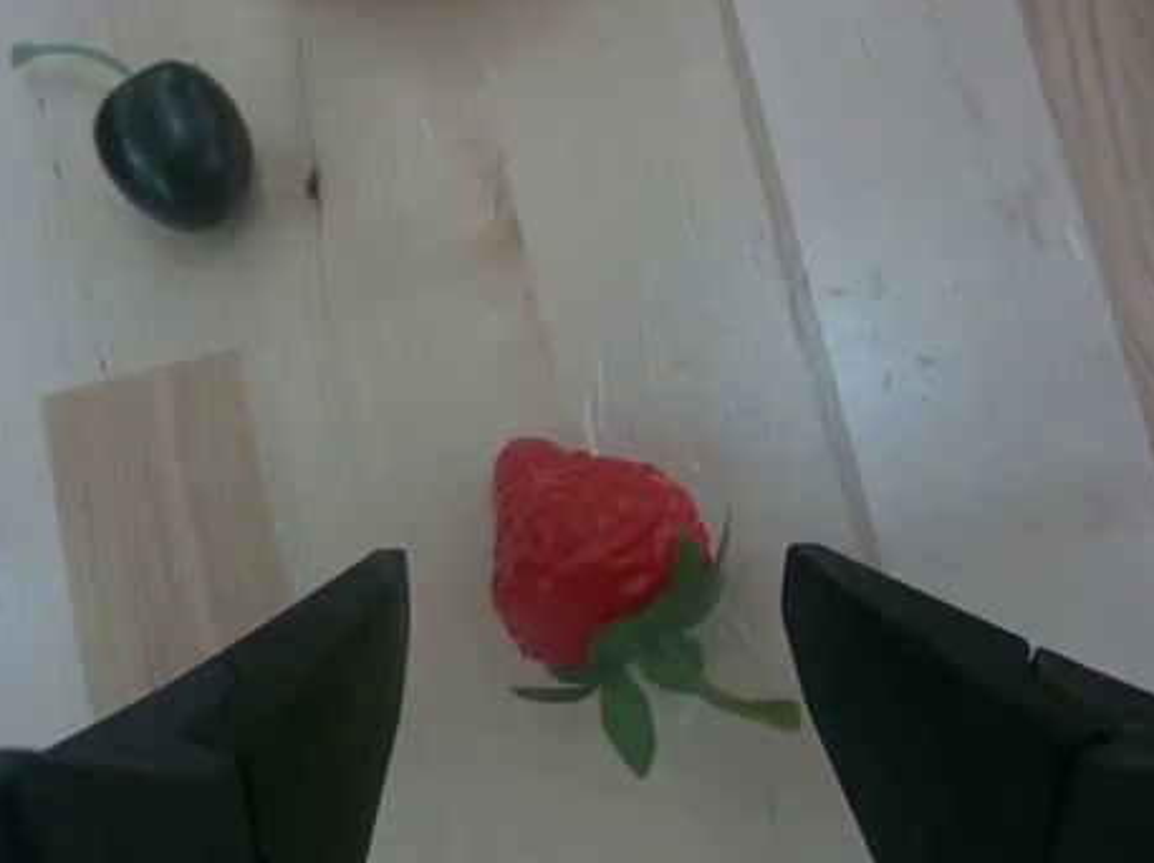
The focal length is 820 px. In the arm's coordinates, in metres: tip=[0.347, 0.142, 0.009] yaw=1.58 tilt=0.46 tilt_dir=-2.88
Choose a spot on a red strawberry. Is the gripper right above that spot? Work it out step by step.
Red strawberry: at (582, 563)
Spot straight below the gripper: (600, 577)
Error right in the picture: about -0.002 m
Error up in the picture: about 0.002 m
Picture right, in the arm's axes = (cos(yaw), sin(yaw)) = (cos(1.58), sin(1.58)) = (-0.009, 1.000)
Picture up, in the arm's axes = (-sin(yaw), cos(yaw)) = (-1.000, -0.009)
Move = error right * picture right + error up * picture up = -0.002 * (-0.009, 1.000) + 0.002 * (-1.000, -0.009) = (-0.002, -0.002) m
Target = tip + move = (0.347, 0.142) + (-0.002, -0.002) = (0.345, 0.140) m
Length of the move = sqrt((-0.002)^2 + (-0.002)^2) = 0.003 m
Lined up (within 0.02 m)? 0.003 < 0.02, so yes
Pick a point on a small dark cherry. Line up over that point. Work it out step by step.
Small dark cherry: at (178, 145)
Spot straight below the gripper: (600, 577)
Error right in the picture: about -0.064 m
Error up in the picture: about 0.065 m
Picture right, in the arm's axes = (cos(yaw), sin(yaw)) = (cos(1.58), sin(1.58)) = (-0.009, 1.000)
Picture up, in the arm's axes = (-sin(yaw), cos(yaw)) = (-1.000, -0.009)
Move = error right * picture right + error up * picture up = -0.064 * (-0.009, 1.000) + 0.065 * (-1.000, -0.009) = (-0.064, -0.065) m
Target = tip + move = (0.347, 0.142) + (-0.064, -0.065) = (0.283, 0.077) m
Length of the move = sqrt((-0.064)^2 + (-0.065)^2) = 0.091 m
Already lined up (within 0.02 m)? 0.091 >= 0.02, so no
